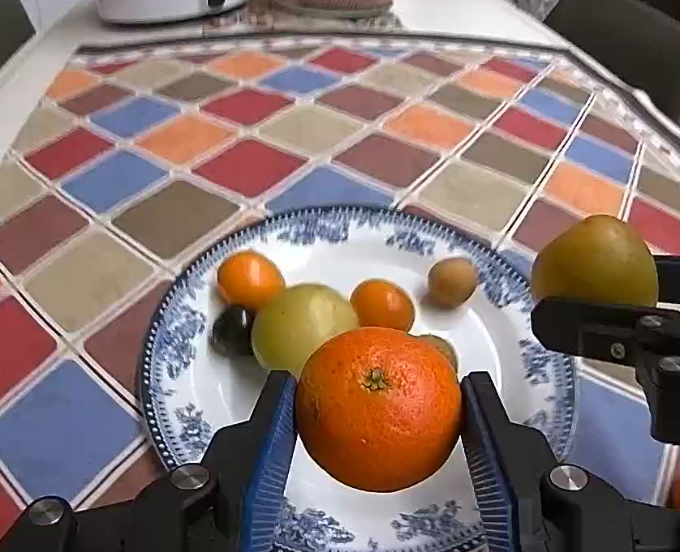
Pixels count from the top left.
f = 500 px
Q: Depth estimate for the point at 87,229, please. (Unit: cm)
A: about 31.3 centimetres
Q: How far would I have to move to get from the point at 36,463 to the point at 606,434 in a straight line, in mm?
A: about 287 millimetres
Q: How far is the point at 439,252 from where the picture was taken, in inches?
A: about 11.9 inches
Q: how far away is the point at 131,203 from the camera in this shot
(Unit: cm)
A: about 33.5 centimetres
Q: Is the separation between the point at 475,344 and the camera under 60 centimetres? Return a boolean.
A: true
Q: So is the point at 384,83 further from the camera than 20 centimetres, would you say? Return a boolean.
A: true
